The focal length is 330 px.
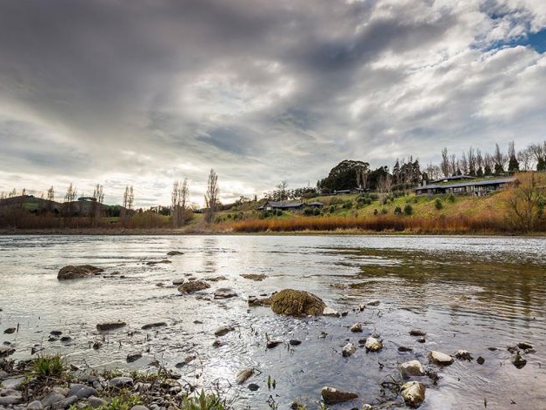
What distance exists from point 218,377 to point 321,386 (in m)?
1.67

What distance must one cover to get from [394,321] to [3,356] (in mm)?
8234

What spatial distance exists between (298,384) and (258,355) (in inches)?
59.2

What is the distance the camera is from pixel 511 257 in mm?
21937

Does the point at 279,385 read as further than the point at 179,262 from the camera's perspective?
No

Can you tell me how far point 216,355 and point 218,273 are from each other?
12.0m

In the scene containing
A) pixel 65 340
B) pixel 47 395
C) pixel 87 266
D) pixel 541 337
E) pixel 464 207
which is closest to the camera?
pixel 47 395

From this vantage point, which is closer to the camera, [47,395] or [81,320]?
[47,395]

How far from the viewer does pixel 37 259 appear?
26.2 metres

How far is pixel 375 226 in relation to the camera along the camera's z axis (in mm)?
63460

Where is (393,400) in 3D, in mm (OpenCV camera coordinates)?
(1661, 2688, 4402)

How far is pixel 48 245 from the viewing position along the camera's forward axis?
4320cm

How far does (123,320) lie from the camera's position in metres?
9.31

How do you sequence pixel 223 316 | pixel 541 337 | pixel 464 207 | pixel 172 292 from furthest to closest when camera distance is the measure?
pixel 464 207 → pixel 172 292 → pixel 223 316 → pixel 541 337

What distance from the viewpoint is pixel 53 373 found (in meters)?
5.63

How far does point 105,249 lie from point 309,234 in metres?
40.0

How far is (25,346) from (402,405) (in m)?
7.51

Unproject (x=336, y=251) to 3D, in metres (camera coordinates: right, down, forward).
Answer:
(6.41, 4.58, 32.30)

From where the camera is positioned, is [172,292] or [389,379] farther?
[172,292]

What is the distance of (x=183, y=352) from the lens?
6808 mm

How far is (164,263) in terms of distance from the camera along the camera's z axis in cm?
2406

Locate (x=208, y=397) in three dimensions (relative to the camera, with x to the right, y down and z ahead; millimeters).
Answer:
(-784, 2400, 4258)

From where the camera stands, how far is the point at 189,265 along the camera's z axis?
22872 mm
